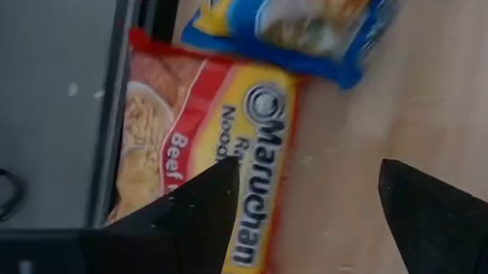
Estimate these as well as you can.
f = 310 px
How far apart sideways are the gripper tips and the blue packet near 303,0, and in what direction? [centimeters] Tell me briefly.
0.2 cm left, approximately.
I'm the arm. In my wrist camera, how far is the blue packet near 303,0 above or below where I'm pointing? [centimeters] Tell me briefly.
5.8 cm up relative to the gripper axis.
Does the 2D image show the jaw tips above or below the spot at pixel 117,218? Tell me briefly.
The jaw tips appear above the spot at pixel 117,218 in the 2D image.
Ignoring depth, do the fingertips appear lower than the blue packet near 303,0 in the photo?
Yes.
